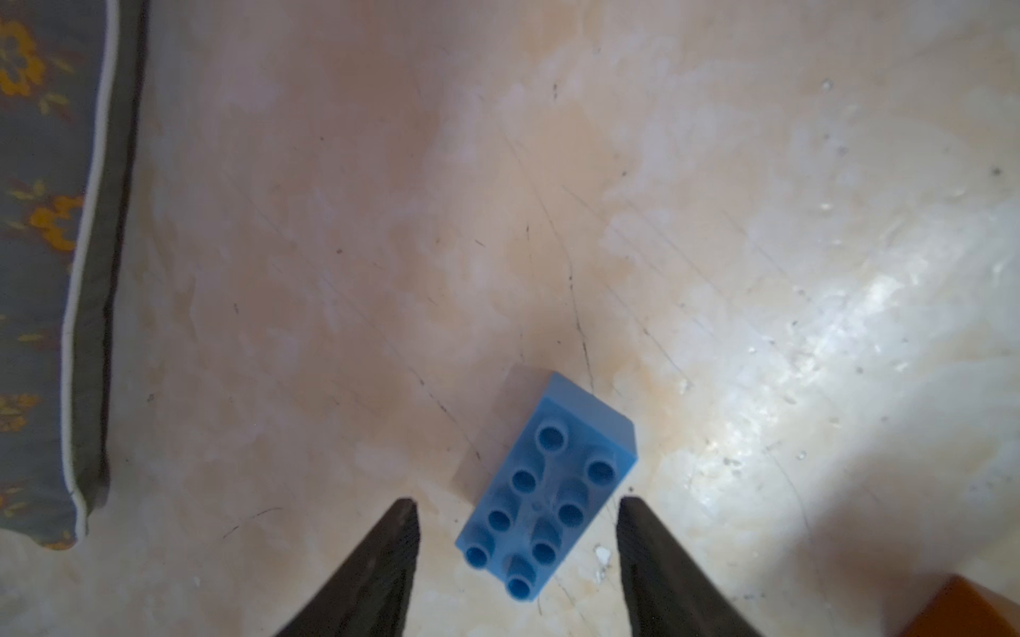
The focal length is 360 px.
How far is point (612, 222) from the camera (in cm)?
10.8
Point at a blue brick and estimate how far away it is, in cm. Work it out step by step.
Location: (546, 485)
Edges: (493, 575), (604, 403)
Apparent span = √((604 − 493)² + (575 − 403)²) = 205 px
Actual span ≈ 6.7 cm
Depth = focal length × actual span / apparent span = 360 × 6.7 / 205 = 11.8 cm
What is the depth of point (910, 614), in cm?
10.8
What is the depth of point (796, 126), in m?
0.093
